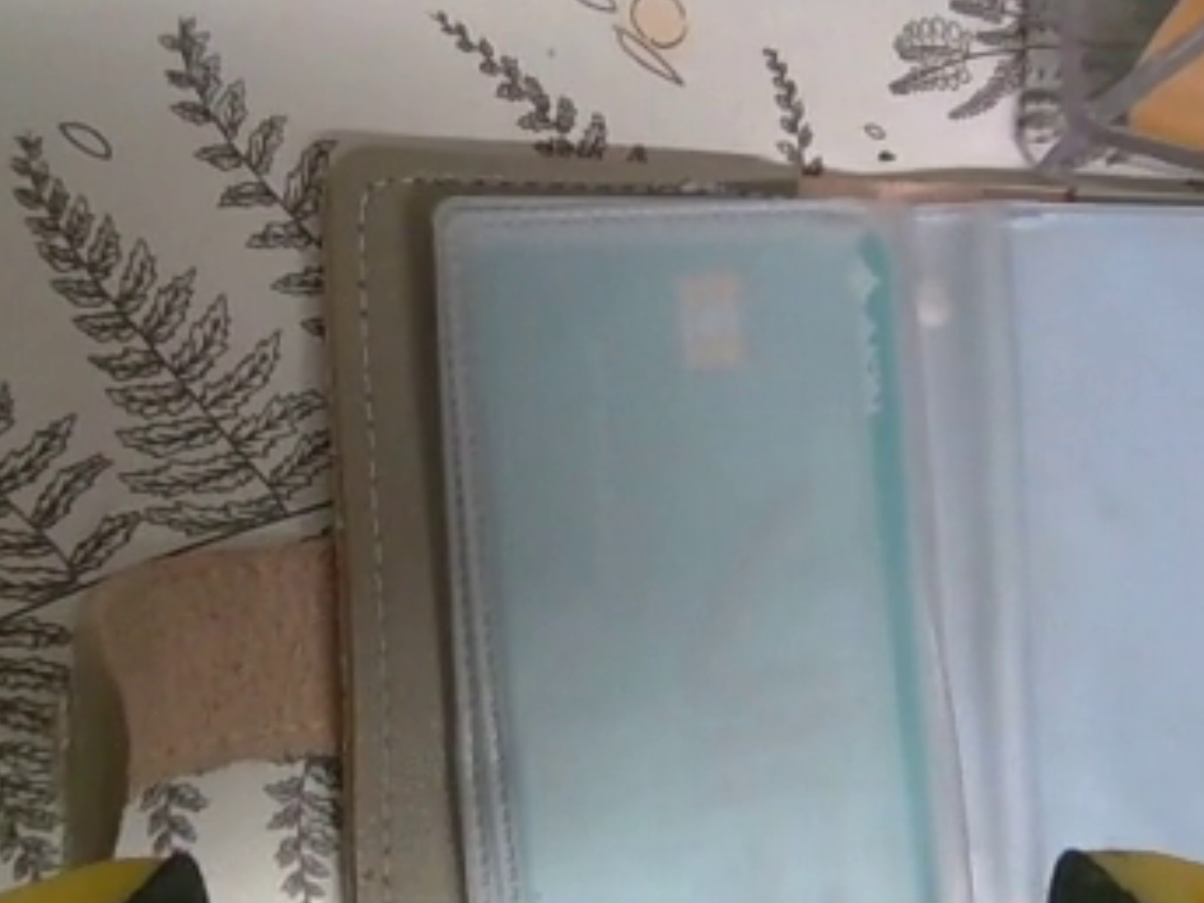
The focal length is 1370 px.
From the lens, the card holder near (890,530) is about 16 centimeters away.
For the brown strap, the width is 2 centimeters.
